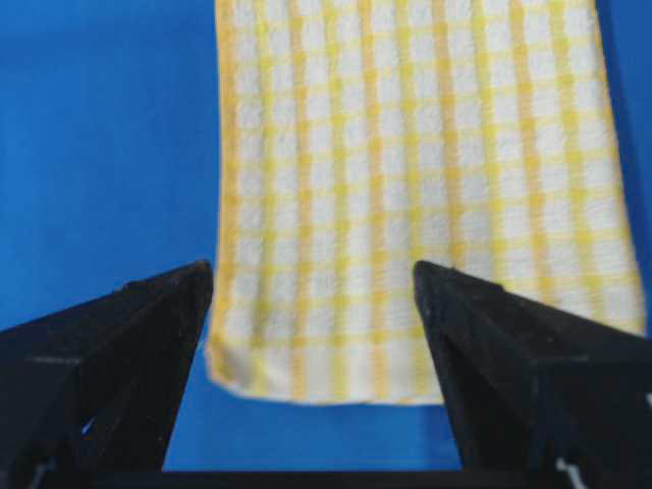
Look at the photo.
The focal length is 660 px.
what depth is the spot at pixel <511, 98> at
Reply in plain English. It's about 225 mm away.
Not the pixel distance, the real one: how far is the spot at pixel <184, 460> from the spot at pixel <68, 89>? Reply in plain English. Around 154 mm, point to point.
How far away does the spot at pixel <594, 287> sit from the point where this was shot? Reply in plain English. 206 mm or so.
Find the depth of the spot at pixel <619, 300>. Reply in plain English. Depth: 203 mm.
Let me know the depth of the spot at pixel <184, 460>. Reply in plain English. That's 231 mm.
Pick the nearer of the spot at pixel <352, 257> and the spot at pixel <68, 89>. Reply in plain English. The spot at pixel <352, 257> sits closer.
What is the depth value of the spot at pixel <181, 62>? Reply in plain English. Depth: 259 mm.
